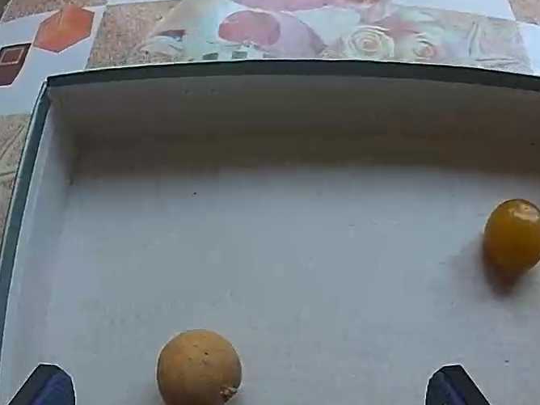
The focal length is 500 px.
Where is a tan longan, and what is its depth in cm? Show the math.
Pixel: (199, 373)
Edge pixels: (156, 373), (242, 373)
Size in pixels = 242 - 156 = 86 px
True size: about 2.4 cm
Distance from the camera = focal length * true size / size in pixels = 500 * 2.4 / 86 = 14.0 cm
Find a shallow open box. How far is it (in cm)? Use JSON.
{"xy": [326, 103], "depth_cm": 16.6}
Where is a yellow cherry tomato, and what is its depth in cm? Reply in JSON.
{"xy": [514, 238], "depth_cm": 14.3}
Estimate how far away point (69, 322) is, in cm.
15.9
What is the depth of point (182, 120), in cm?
17.6
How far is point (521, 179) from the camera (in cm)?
16.8
